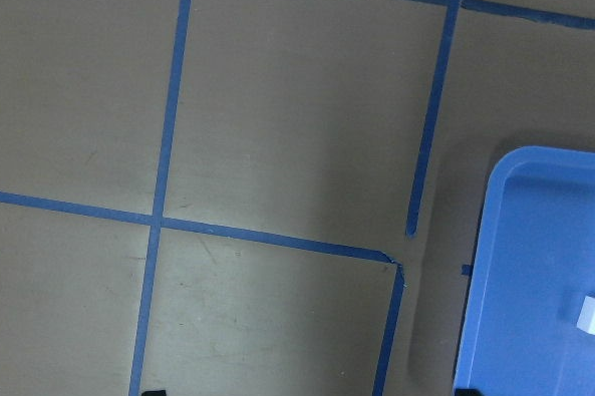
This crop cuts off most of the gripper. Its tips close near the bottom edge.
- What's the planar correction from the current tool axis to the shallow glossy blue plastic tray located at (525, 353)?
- 22.9 centimeters to the right / 9.6 centimeters down
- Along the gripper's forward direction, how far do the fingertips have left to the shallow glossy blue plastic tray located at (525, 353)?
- about 28.1 centimeters
